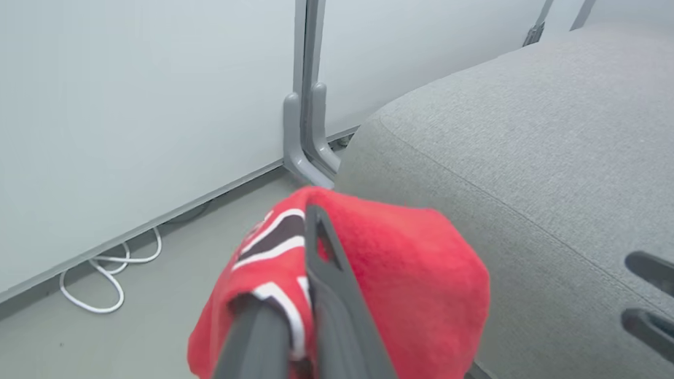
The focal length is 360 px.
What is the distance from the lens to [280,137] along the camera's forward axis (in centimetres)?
79.7

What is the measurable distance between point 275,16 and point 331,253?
625mm

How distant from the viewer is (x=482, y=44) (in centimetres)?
119.3

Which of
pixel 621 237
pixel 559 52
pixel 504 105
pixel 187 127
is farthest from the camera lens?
pixel 559 52

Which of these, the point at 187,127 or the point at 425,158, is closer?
the point at 425,158

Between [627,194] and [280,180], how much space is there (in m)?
0.681

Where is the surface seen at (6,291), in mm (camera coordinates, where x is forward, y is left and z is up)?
(525, 539, -168)

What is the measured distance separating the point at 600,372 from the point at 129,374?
2.048 feet

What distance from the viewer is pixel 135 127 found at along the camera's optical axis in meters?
0.541

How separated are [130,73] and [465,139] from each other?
47.4 centimetres

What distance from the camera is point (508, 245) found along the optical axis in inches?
15.62

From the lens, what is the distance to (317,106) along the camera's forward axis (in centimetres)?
81.4

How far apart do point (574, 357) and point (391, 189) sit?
27.0cm

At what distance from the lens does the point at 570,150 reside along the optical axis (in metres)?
0.441

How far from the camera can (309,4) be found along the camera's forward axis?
652 millimetres

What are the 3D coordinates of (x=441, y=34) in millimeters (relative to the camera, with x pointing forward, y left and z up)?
(999, -288, 427)

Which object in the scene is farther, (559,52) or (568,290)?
(559,52)

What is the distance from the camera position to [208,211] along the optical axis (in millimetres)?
801

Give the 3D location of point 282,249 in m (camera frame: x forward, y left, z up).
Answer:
(0.082, 0.013, -0.014)

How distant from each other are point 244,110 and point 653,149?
0.621m

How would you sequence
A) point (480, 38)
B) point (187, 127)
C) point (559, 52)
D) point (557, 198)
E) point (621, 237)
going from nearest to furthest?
point (621, 237) < point (557, 198) < point (187, 127) < point (559, 52) < point (480, 38)

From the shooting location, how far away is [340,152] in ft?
3.180
